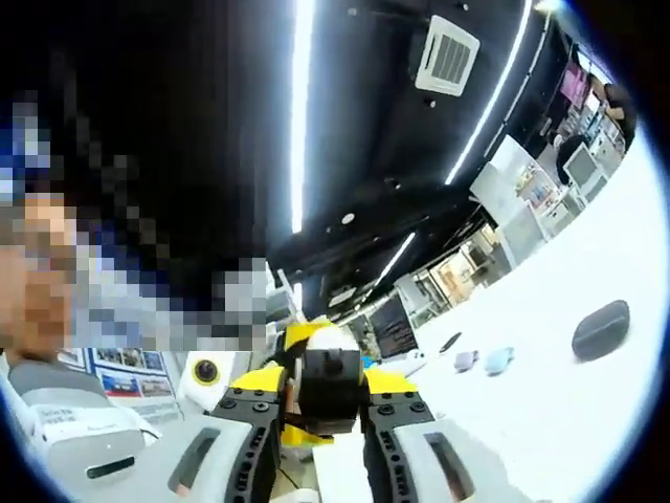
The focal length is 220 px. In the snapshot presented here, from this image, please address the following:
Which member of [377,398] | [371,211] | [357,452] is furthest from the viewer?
[371,211]

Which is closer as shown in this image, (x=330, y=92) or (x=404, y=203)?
(x=330, y=92)

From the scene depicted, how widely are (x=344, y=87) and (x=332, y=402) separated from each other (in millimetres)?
2261

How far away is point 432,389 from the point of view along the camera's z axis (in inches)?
14.51

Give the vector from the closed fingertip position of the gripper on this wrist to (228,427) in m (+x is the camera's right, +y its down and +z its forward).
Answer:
(-0.043, -0.003, -0.075)

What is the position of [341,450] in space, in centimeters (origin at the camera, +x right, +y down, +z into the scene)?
(2.9, 34.2, 30.3)

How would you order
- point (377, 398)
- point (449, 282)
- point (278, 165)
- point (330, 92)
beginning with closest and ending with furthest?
point (377, 398)
point (330, 92)
point (278, 165)
point (449, 282)

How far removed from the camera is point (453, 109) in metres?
2.112

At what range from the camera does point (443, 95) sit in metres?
1.857

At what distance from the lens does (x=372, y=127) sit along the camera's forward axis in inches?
83.37

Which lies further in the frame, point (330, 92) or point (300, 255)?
point (300, 255)

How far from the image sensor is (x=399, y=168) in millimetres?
2917

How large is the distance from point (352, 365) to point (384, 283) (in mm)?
5871

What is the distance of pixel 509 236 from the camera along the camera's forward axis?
106.9 cm

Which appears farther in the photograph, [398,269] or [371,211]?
[398,269]

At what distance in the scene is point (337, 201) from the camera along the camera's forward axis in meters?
3.029

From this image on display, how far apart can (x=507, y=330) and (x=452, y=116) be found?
3281 mm

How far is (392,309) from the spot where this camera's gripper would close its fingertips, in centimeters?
73.1

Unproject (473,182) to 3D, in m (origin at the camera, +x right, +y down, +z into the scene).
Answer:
(3.754, -2.096, 4.420)

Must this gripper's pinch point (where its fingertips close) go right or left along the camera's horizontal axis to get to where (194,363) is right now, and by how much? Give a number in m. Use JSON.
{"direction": "left", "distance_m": 0.136}

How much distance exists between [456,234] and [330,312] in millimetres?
4110

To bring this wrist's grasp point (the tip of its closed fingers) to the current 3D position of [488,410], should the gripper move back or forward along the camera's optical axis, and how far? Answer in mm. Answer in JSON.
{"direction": "forward", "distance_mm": 47}

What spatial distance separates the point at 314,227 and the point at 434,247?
149.22 inches

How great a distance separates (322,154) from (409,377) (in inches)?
91.76

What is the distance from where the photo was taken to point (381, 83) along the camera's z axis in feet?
5.224

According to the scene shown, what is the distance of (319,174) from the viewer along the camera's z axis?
249.5 centimetres

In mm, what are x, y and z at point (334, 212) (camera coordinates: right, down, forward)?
(124, -780, 3191)
